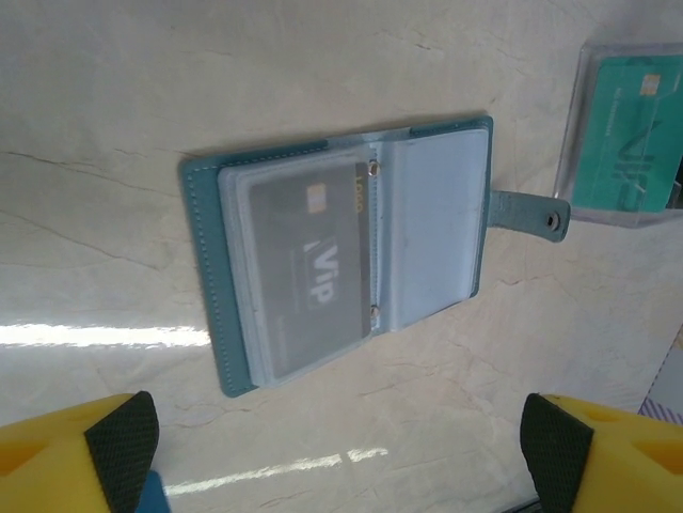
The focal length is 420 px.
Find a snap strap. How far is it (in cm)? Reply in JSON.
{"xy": [531, 213], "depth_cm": 20.8}
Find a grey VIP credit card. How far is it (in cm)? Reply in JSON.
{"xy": [310, 262], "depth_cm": 17.2}
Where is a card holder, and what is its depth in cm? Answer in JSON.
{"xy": [215, 299], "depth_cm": 16.2}
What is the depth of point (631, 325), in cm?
45.1
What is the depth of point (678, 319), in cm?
54.5
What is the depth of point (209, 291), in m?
0.159
